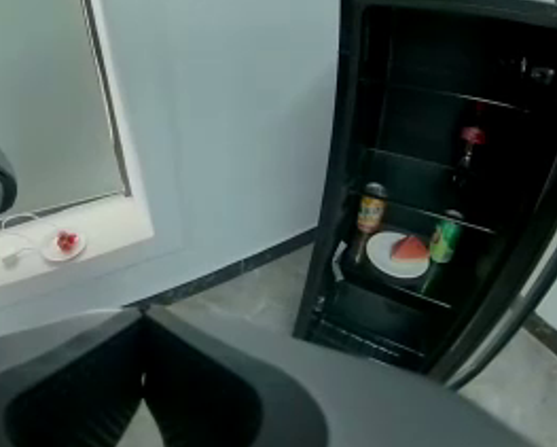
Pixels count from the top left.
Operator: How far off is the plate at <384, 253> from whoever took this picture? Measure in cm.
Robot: Roughly 85.0 cm.
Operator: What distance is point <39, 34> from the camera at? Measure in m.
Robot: Roughly 0.572 m.
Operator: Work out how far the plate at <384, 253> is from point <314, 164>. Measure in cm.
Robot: Roughly 52.8 cm.
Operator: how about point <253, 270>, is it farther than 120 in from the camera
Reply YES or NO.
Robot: NO.
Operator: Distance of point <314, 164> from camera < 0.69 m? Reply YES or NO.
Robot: NO.
